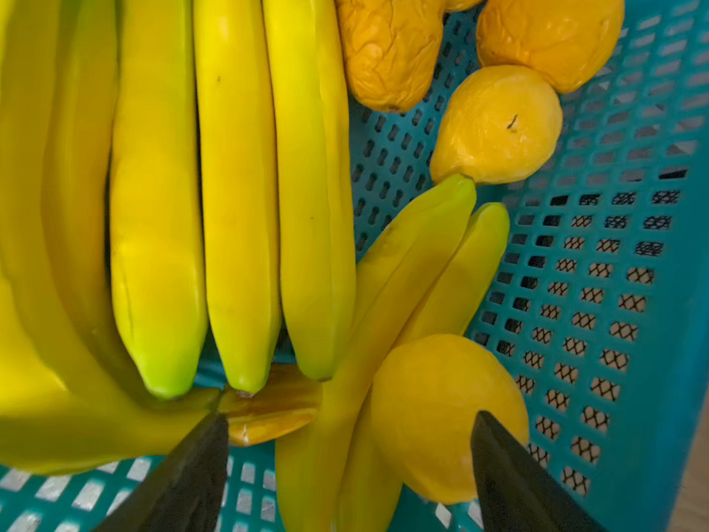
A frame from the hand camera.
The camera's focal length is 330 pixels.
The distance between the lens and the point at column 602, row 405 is 0.124 m.
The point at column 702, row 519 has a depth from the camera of 0.264 m.
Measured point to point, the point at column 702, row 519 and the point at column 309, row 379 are 0.332 m apart.
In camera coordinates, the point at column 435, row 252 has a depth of 0.150 m.
